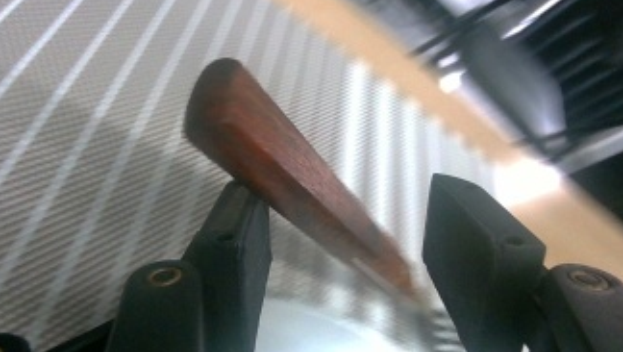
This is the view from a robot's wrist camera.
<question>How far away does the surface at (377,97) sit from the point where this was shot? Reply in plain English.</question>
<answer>10.2 inches or so.</answer>
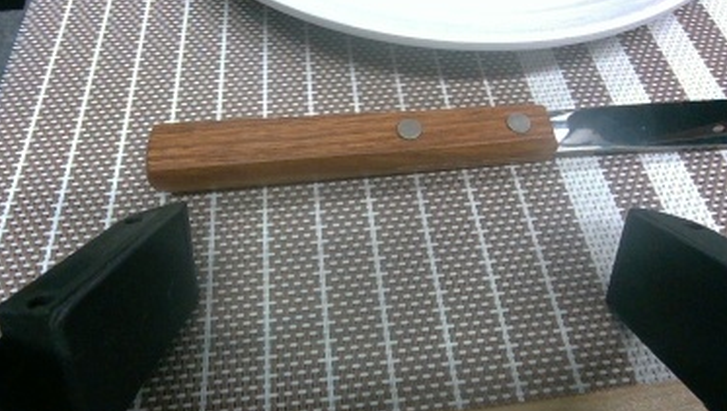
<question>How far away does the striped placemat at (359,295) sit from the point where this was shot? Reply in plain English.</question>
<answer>3.7 inches or so.</answer>
